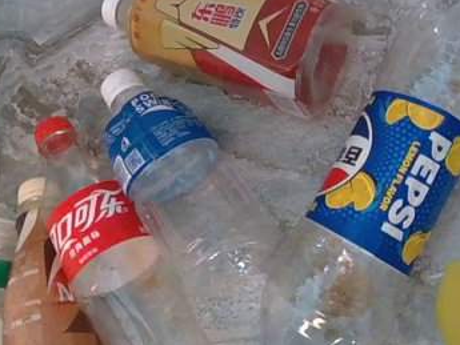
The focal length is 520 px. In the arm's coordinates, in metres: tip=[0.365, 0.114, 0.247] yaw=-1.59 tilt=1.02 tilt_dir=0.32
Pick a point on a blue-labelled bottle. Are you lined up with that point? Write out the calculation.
Blue-labelled bottle: at (162, 141)
Going straight down, the gripper lands at: (383, 338)
Offset right in the picture ≈ -0.100 m
Offset up in the picture ≈ 0.110 m
Picture right, in the arm's axes = (cos(yaw), sin(yaw)) = (cos(-1.59), sin(-1.59)) = (-0.019, -1.000)
Picture up, in the arm's axes = (-sin(yaw), cos(yaw)) = (1.000, -0.019)
Move = offset right * picture right + offset up * picture up = -0.100 * (-0.019, -1.000) + 0.110 * (1.000, -0.019) = (0.112, 0.098) m
Goal = tip + move = (0.365, 0.114) + (0.112, 0.098) = (0.477, 0.212) m
Length of the move = sqrt(0.112^2 + 0.098^2) = 0.149 m
Lined up (within 0.02 m)? 0.149 >= 0.02, so no
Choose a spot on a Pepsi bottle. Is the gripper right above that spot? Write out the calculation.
Pepsi bottle: at (388, 201)
Going straight down, the gripper lands at: (383, 338)
Offset right in the picture ≈ 0.020 m
Offset up in the picture ≈ 0.056 m
Picture right, in the arm's axes = (cos(yaw), sin(yaw)) = (cos(-1.59), sin(-1.59)) = (-0.019, -1.000)
Picture up, in the arm's axes = (-sin(yaw), cos(yaw)) = (1.000, -0.019)
Move = offset right * picture right + offset up * picture up = 0.020 * (-0.019, -1.000) + 0.056 * (1.000, -0.019) = (0.056, -0.021) m
Goal = tip + move = (0.365, 0.114) + (0.056, -0.021) = (0.421, 0.093) m
Length of the move = sqrt(0.056^2 + (-0.021)^2) = 0.060 m
Lined up (within 0.02 m)? 0.060 >= 0.02, so no
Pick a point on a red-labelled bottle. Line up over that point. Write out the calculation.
Red-labelled bottle: at (98, 235)
Going straight down, the gripper lands at: (383, 338)
Offset right in the picture ≈ -0.144 m
Offset up in the picture ≈ 0.060 m
Picture right, in the arm's axes = (cos(yaw), sin(yaw)) = (cos(-1.59), sin(-1.59)) = (-0.019, -1.000)
Picture up, in the arm's axes = (-sin(yaw), cos(yaw)) = (1.000, -0.019)
Move = offset right * picture right + offset up * picture up = -0.144 * (-0.019, -1.000) + 0.060 * (1.000, -0.019) = (0.063, 0.143) m
Goal = tip + move = (0.365, 0.114) + (0.063, 0.143) = (0.428, 0.257) m
Length of the move = sqrt(0.063^2 + 0.143^2) = 0.156 m
Lined up already (within 0.02 m)? 0.156 >= 0.02, so no
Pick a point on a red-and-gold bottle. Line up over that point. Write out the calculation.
Red-and-gold bottle: at (235, 35)
Going straight down, the gripper lands at: (383, 338)
Offset right in the picture ≈ -0.045 m
Offset up in the picture ≈ 0.165 m
Picture right, in the arm's axes = (cos(yaw), sin(yaw)) = (cos(-1.59), sin(-1.59)) = (-0.019, -1.000)
Picture up, in the arm's axes = (-sin(yaw), cos(yaw)) = (1.000, -0.019)
Move = offset right * picture right + offset up * picture up = -0.045 * (-0.019, -1.000) + 0.165 * (1.000, -0.019) = (0.166, 0.042) m
Goal = tip + move = (0.365, 0.114) + (0.166, 0.042) = (0.531, 0.156) m
Length of the move = sqrt(0.166^2 + 0.042^2) = 0.171 m
Lined up already (within 0.02 m)? 0.171 >= 0.02, so no
